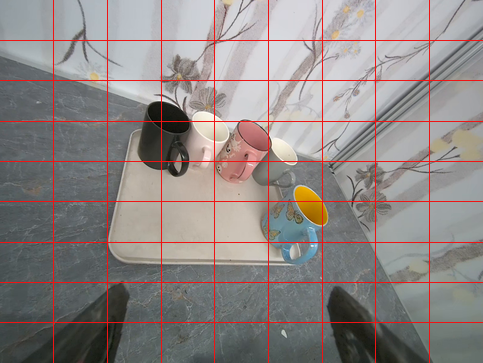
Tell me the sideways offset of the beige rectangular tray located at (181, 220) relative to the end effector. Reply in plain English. Seen from the wrist camera, the beige rectangular tray located at (181, 220) is offset from the fingertips by 8.0 cm to the left.
